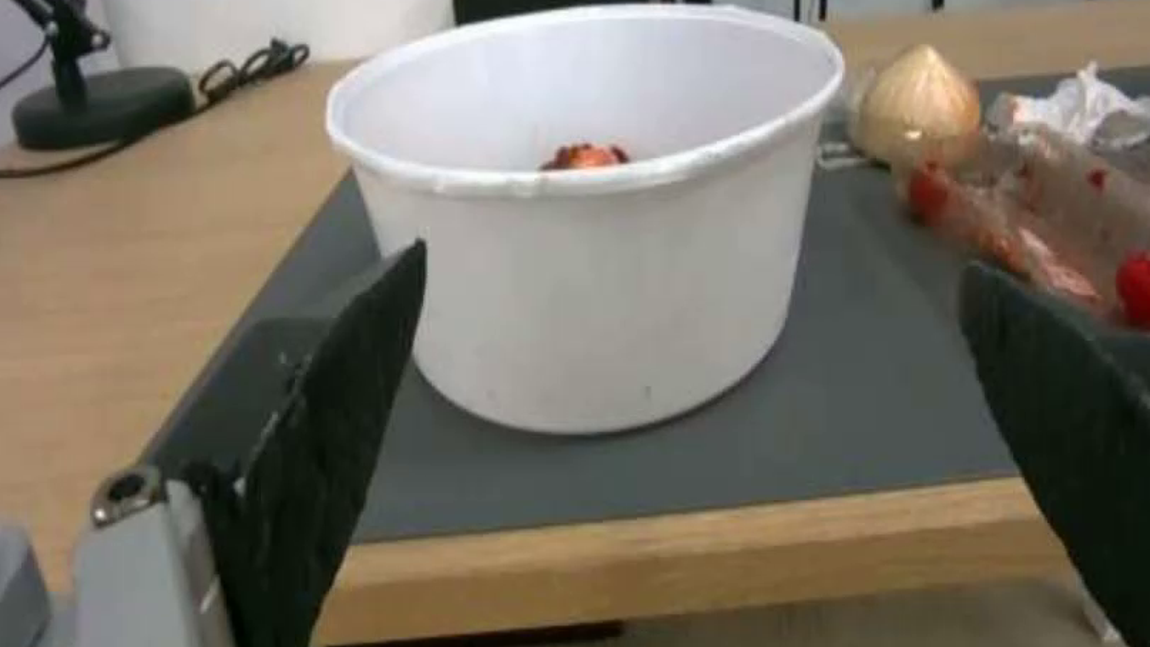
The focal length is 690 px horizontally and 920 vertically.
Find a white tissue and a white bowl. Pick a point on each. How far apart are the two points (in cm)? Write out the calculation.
White tissue: pixel (1086, 110), depth ≈ 44.9 cm
White bowl: pixel (602, 299), depth ≈ 25.7 cm
Gap across the image ≈ 32.0 cm
Depth gap = 44.9 - 25.7 = 19.2 cm
Total distance = √(gap across the image² + depth gap²) = √(32.0² + 19.2²) = 37.3 cm
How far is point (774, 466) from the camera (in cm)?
27.0
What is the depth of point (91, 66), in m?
0.79
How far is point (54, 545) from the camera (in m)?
0.27
